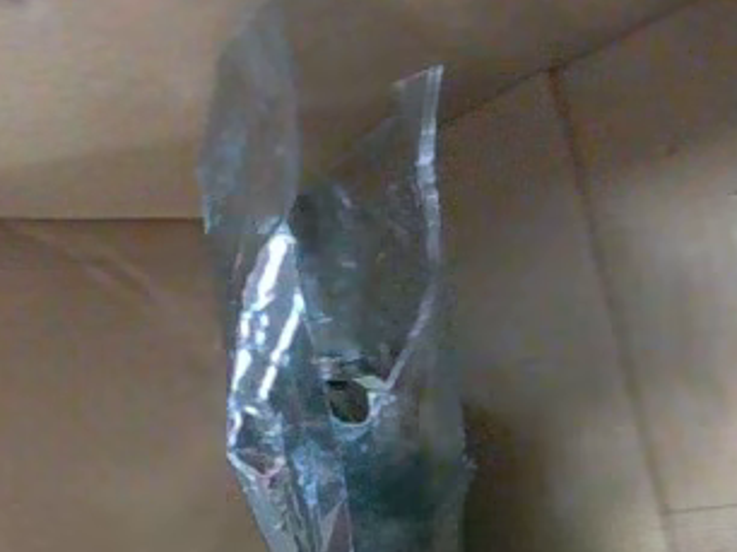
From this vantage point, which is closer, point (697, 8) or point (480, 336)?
point (697, 8)

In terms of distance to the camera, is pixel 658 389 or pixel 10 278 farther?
pixel 10 278

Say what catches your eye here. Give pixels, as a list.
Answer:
- packaging [340,384]

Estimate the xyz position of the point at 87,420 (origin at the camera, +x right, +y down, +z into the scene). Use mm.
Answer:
(-80, 41, 262)

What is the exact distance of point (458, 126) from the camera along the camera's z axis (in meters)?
0.272

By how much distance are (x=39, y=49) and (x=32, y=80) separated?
13 mm

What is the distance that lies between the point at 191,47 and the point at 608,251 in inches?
4.54

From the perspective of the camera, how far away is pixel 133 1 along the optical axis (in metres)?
0.165

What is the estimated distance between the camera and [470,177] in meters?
0.270

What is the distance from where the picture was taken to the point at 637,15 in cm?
22.4

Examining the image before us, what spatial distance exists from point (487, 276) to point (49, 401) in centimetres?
12.7

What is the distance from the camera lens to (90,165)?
0.237m

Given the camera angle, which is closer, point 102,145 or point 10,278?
point 102,145

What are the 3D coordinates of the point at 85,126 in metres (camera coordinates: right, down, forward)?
(-0.065, -0.034, 0.213)

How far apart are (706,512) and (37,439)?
0.171 meters

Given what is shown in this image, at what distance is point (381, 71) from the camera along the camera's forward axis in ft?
0.732

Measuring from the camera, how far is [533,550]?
25.8 cm

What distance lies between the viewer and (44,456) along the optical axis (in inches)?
9.85
